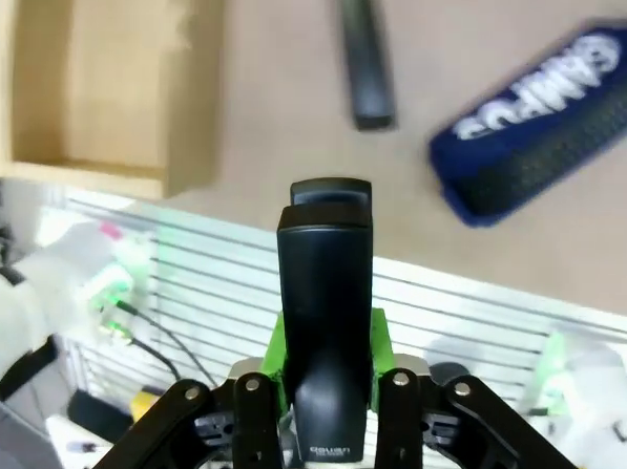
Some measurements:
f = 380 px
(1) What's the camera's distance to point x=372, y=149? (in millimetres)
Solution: 293 millimetres
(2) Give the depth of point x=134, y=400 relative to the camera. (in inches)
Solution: 23.0 inches
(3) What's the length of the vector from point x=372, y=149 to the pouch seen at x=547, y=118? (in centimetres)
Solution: 13.6 centimetres
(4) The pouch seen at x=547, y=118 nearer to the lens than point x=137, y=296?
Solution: yes
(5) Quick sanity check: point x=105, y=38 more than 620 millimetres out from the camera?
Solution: no
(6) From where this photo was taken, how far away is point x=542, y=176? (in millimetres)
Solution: 212 millimetres
